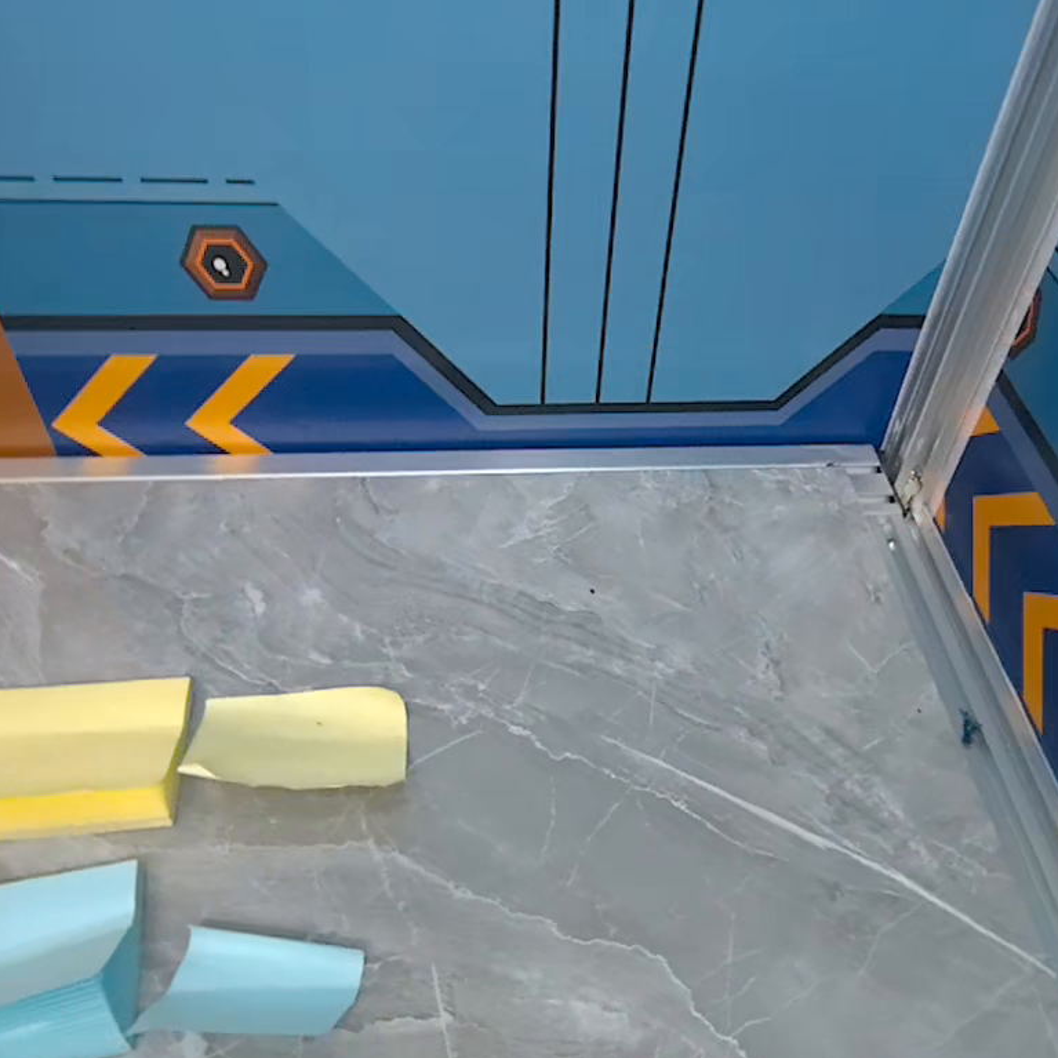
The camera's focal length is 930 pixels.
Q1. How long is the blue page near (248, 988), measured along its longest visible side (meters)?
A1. about 0.078 m

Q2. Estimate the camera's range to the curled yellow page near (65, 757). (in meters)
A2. about 0.440 m

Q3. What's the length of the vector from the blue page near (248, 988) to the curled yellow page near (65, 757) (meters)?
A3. about 0.144 m

